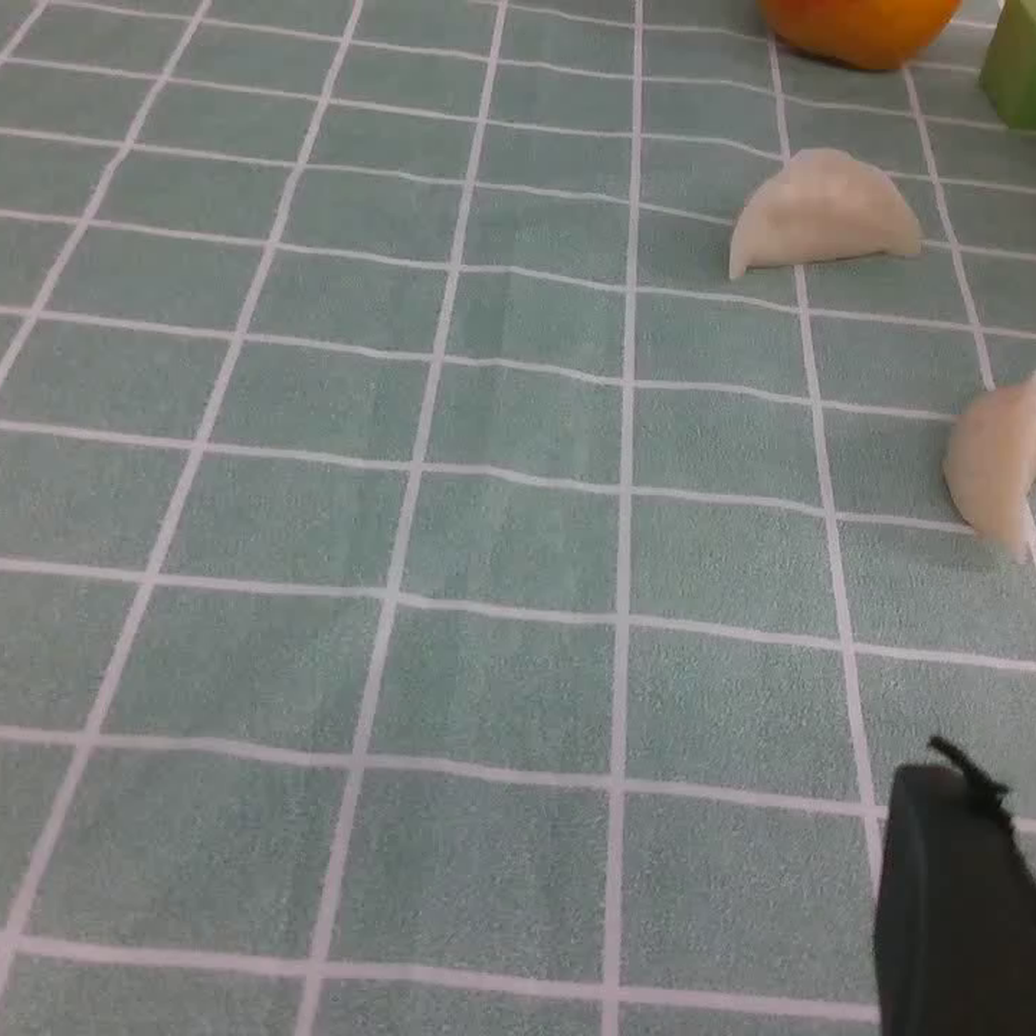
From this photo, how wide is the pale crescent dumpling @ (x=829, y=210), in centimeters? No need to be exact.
around 3 cm
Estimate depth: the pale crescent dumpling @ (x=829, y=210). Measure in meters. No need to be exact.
around 0.36 m
